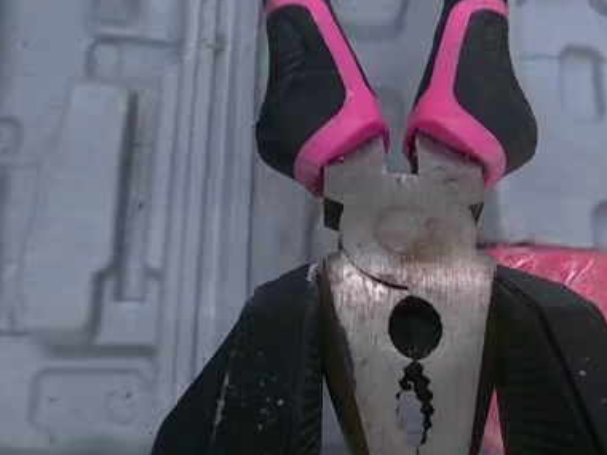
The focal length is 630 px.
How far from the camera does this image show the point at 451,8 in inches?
4.71

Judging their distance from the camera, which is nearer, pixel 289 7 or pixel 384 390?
pixel 384 390

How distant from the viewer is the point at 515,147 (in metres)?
0.101

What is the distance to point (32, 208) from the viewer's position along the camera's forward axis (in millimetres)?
160

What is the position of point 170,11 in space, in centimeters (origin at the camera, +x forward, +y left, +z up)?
(17.5, 3.6, 5.9)

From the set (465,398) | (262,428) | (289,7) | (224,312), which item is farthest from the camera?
(224,312)

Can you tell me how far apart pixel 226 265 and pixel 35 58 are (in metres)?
0.079

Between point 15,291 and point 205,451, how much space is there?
0.111 metres

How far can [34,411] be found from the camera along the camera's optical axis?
0.494ft

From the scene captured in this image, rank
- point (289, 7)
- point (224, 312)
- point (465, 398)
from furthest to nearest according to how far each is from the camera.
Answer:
point (224, 312)
point (289, 7)
point (465, 398)

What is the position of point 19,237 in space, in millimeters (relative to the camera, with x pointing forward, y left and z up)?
(158, 69, -2)

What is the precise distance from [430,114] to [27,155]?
113mm

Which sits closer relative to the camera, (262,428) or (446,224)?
(262,428)

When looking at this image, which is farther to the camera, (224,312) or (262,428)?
(224,312)

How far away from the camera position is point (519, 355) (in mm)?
78

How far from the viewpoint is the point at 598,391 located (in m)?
0.061

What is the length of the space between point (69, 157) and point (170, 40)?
4.3 cm

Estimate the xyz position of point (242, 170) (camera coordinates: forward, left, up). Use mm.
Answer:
(159, 15, 14)

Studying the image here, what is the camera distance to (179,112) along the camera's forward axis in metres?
0.159

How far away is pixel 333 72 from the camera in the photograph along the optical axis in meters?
0.106

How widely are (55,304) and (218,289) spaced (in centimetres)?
3.7

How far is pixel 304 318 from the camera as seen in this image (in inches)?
3.12
